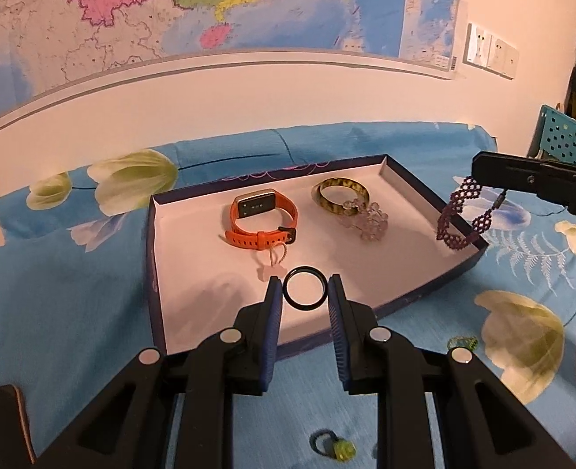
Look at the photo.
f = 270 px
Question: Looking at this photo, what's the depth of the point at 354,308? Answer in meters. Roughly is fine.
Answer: The point at 354,308 sits about 0.09 m away.

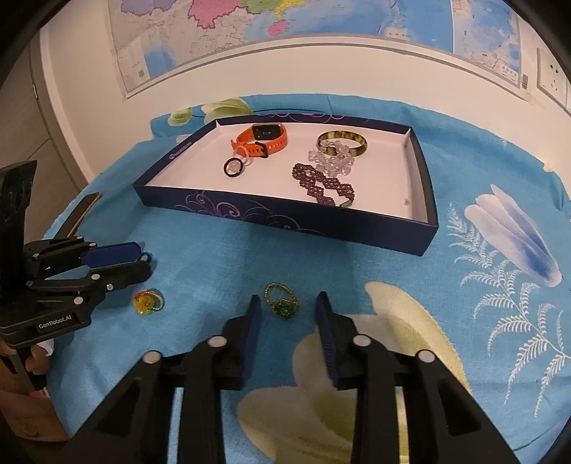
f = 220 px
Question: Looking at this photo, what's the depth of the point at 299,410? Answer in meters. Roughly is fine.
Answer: The point at 299,410 sits about 0.09 m away.

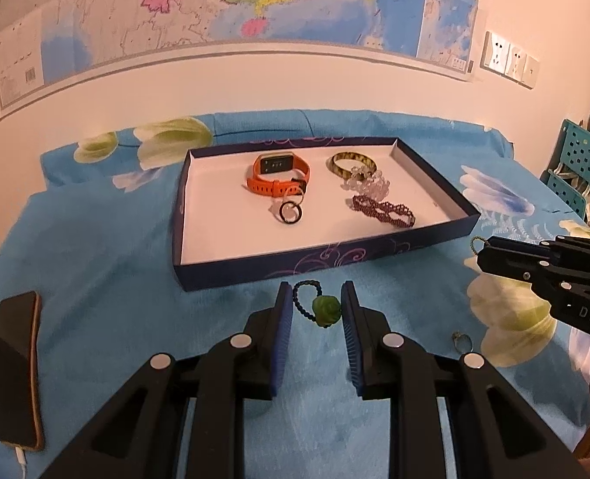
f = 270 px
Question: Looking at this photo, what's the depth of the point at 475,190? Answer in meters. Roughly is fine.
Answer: The point at 475,190 sits about 0.33 m away.

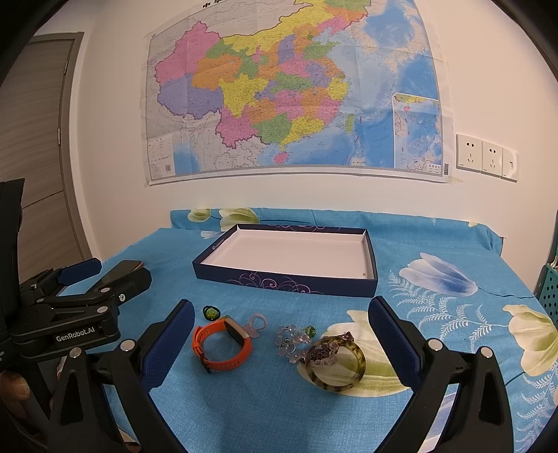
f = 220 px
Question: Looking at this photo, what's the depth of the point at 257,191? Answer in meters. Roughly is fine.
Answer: The point at 257,191 sits about 0.56 m away.

